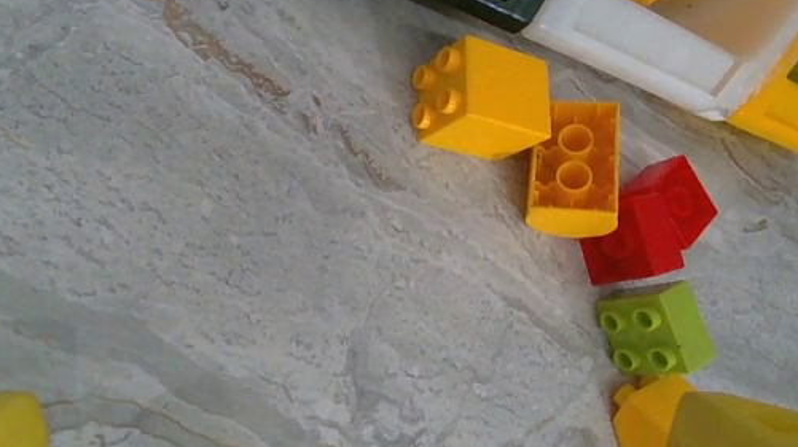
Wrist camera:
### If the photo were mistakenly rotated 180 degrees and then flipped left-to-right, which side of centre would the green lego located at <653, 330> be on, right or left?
right

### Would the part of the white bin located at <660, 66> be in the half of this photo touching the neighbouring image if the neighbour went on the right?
yes

